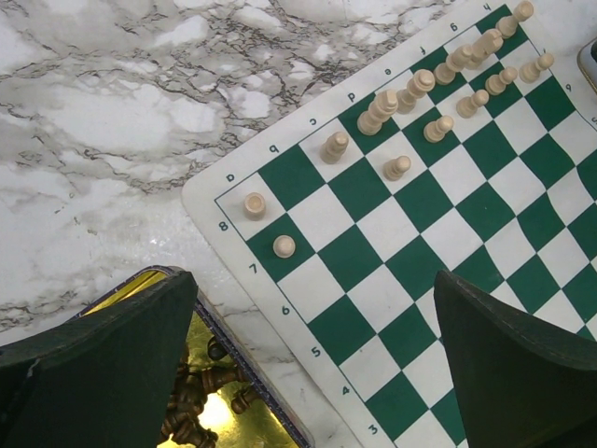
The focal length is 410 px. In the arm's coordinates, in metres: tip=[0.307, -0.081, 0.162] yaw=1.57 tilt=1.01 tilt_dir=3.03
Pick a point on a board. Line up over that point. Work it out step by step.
Board: pixel (522, 207)
Going straight down, the gripper lands at: (284, 281)
Offset right in the image ≈ 0.195 m
Offset up in the image ≈ 0.059 m
Image right, in the arm's axes = (cos(yaw), sin(yaw)) = (cos(1.57), sin(1.57)) = (0.001, 1.000)
Image up, in the arm's axes = (-sin(yaw), cos(yaw)) = (-1.000, 0.001)
Move = offset right * image right + offset up * image up = 0.195 * (0.001, 1.000) + 0.059 * (-1.000, 0.001) = (-0.059, 0.195) m
New position = tip + move = (0.307, -0.081) + (-0.059, 0.195) = (0.248, 0.114) m
Length of the move = sqrt((-0.059)^2 + 0.195^2) = 0.204 m
Lined up before moving (within 0.02 m)? 0.204 >= 0.02, so no
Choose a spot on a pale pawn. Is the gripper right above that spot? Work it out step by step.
Pale pawn: pixel (531, 70)
Going straight down, the gripper lands at: (284, 281)
Offset right in the image ≈ 0.201 m
Offset up in the image ≈ 0.173 m
Image right, in the arm's axes = (cos(yaw), sin(yaw)) = (cos(1.57), sin(1.57)) = (0.001, 1.000)
Image up, in the arm's axes = (-sin(yaw), cos(yaw)) = (-1.000, 0.001)
Move = offset right * image right + offset up * image up = 0.201 * (0.001, 1.000) + 0.173 * (-1.000, 0.001) = (-0.173, 0.201) m
New position = tip + move = (0.307, -0.081) + (-0.173, 0.201) = (0.134, 0.120) m
Length of the move = sqrt((-0.173)^2 + 0.201^2) = 0.265 m
Lined up (within 0.02 m)? 0.265 >= 0.02, so no
